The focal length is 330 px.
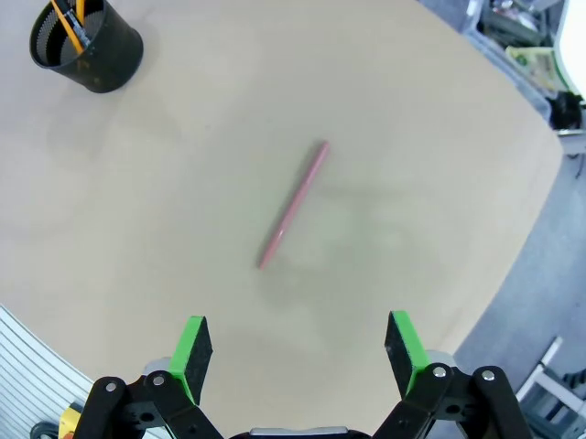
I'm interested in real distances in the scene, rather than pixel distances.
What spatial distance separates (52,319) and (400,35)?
52.3 cm

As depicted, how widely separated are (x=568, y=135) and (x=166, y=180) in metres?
1.73

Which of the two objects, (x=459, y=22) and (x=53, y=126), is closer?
(x=53, y=126)

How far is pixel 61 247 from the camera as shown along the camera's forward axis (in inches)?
12.31

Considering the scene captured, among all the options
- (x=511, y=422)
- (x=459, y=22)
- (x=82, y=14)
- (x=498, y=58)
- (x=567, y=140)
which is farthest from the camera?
(x=567, y=140)

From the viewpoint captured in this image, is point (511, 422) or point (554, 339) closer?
point (511, 422)

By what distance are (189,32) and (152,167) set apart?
14.8cm

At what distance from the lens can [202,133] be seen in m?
0.31

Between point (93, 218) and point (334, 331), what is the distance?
287mm

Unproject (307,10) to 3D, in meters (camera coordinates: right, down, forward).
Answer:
(0.015, -0.229, 0.297)

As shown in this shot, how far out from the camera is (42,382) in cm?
47.0

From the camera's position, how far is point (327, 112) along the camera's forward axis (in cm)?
31.4

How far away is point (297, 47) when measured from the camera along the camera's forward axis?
0.30 m

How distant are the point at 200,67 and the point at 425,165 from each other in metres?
0.25

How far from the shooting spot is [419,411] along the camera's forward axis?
77 mm

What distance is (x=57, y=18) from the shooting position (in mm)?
208

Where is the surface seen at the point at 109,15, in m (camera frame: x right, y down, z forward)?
(-0.154, -0.179, 0.207)

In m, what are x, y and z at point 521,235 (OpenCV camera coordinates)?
(0.284, 0.009, 0.346)

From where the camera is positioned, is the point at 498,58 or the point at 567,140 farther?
the point at 567,140

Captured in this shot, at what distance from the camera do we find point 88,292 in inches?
12.66

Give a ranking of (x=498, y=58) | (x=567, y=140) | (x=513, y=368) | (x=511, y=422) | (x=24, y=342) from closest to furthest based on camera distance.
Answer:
1. (x=511, y=422)
2. (x=24, y=342)
3. (x=498, y=58)
4. (x=567, y=140)
5. (x=513, y=368)

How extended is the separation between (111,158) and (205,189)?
10.9cm

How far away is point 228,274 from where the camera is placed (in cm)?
32.9
